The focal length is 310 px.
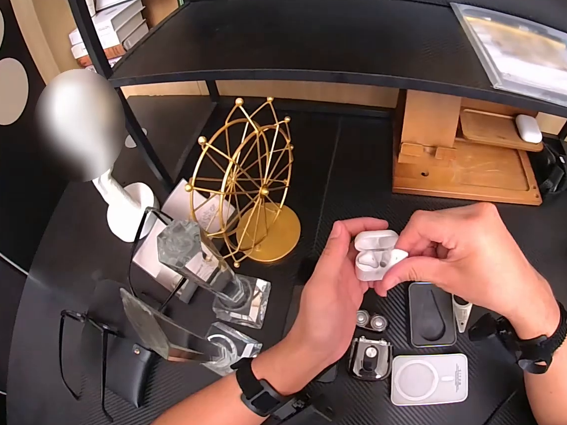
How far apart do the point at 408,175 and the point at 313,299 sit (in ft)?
0.997

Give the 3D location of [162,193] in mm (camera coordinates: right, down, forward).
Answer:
(-213, -28, 499)

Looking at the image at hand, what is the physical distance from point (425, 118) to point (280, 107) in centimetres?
30.6

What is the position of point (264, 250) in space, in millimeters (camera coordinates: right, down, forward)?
(-28, 53, 429)

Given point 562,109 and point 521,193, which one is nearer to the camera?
point 562,109

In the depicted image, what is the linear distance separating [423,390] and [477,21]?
0.473 meters

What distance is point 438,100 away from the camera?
396 mm

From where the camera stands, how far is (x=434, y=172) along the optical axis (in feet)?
1.448

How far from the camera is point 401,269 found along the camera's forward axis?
23.9 centimetres

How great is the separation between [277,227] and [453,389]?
0.324 meters

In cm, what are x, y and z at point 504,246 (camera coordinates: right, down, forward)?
(16.0, 2.9, 18.0)

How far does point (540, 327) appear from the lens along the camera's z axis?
173 millimetres

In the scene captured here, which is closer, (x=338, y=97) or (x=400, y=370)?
(x=400, y=370)

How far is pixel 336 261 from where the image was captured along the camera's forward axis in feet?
0.805

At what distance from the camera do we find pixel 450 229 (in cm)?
19.6

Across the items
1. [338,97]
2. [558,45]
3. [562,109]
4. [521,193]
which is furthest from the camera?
[338,97]

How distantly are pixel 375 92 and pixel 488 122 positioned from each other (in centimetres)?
27.4

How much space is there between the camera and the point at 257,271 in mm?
401

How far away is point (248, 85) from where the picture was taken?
67.0cm

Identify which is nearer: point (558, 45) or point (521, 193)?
point (558, 45)

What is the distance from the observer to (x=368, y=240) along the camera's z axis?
0.923 feet

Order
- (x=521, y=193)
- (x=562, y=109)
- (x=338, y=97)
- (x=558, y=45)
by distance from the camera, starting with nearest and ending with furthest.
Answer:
(x=562, y=109), (x=558, y=45), (x=521, y=193), (x=338, y=97)

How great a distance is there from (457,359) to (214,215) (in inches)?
15.62
